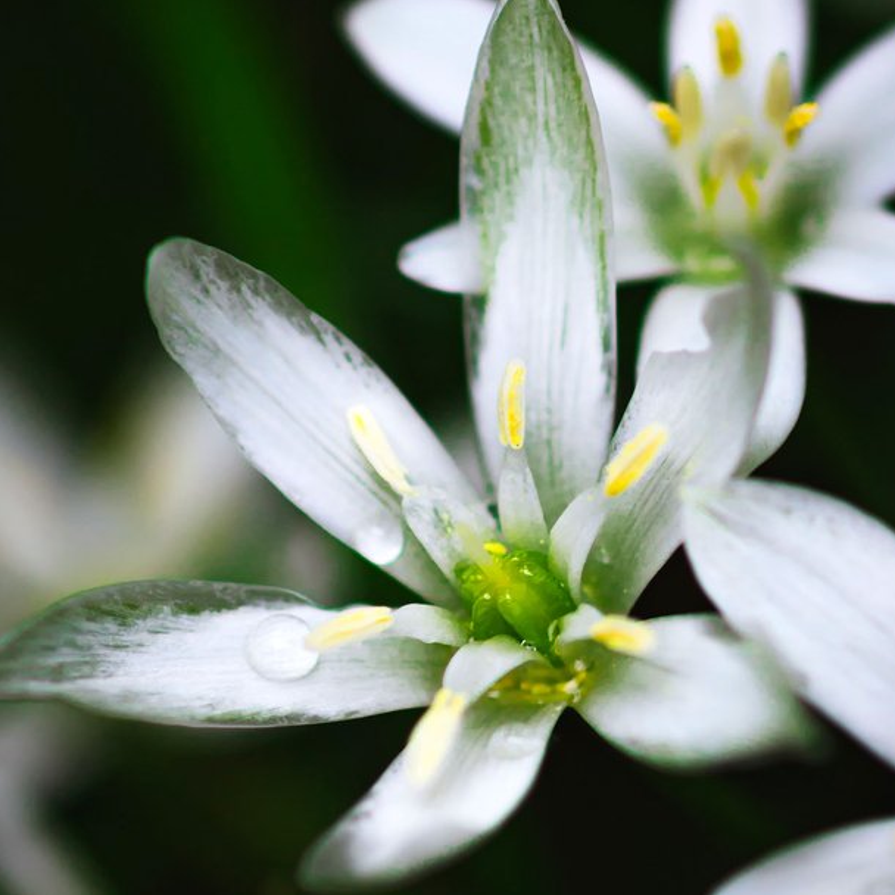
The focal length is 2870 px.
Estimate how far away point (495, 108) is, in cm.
10.0
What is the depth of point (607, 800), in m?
0.153
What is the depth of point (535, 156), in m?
0.101
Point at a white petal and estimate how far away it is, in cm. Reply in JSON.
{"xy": [542, 245], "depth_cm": 10.2}
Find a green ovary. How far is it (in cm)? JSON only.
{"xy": [515, 598], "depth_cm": 10.3}
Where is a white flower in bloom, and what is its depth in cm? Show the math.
Location: (426, 515)
Edge pixels: (305, 876), (588, 92)
Apparent size = √((588 − 305)² + (876 − 92)²) = 834 px
Real size ≈ 2.9 cm
Depth = focal length × real size / apparent size = 2870 × 2.9 / 834 = 10.0 cm
